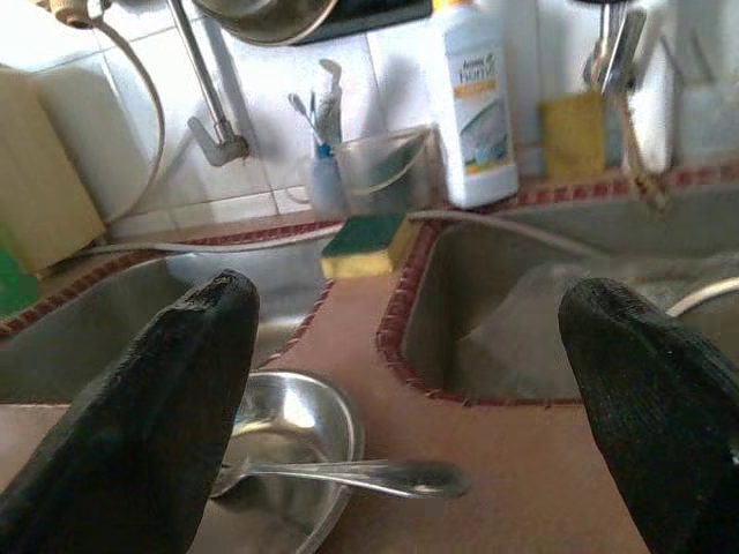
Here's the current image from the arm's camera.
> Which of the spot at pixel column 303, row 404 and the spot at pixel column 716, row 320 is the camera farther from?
spot at pixel column 716, row 320
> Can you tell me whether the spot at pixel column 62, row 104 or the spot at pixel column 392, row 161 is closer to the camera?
spot at pixel column 392, row 161
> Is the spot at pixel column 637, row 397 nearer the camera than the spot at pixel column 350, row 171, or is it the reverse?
spot at pixel column 637, row 397
